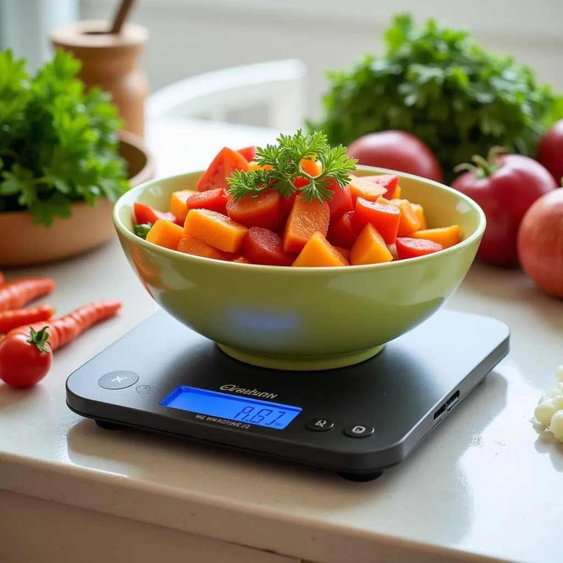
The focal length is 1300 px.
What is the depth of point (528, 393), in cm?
75.6
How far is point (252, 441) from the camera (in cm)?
66.8
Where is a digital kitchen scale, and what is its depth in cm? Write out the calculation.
Pixel: (289, 400)
Edge pixels: (66, 397), (506, 353)
Size in the image = √((506 - 66)² + (397 - 353)²) = 442 px
Physical size ≈ 24.0 cm
Depth = focal length · physical size / size in the image = 1300 · 24.0 / 442 = 70.6 cm
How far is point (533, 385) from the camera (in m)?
0.766
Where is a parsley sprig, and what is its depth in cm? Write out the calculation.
Pixel: (293, 168)
Edge pixels: (227, 180), (355, 159)
Size in the image = √((355 - 227)² + (180 - 159)²) = 130 px
Physical size ≈ 7.1 cm
Depth = focal length · physical size / size in the image = 1300 · 7.1 / 130 = 71.0 cm
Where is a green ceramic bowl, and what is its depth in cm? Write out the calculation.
Pixel: (302, 292)
Edge pixels: (147, 290), (463, 279)
Size in the image = √((463 - 147)² + (290 - 279)²) = 316 px
Physical size ≈ 16.8 cm
Depth = focal length · physical size / size in the image = 1300 · 16.8 / 316 = 69.1 cm
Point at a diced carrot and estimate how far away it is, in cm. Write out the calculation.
Pixel: (215, 230)
Edge pixels: (186, 217), (243, 241)
Size in the image = √((243 - 186)² + (241 - 217)²) = 62 px
Physical size ≈ 3.4 cm
Depth = focal length · physical size / size in the image = 1300 · 3.4 / 62 = 71.3 cm
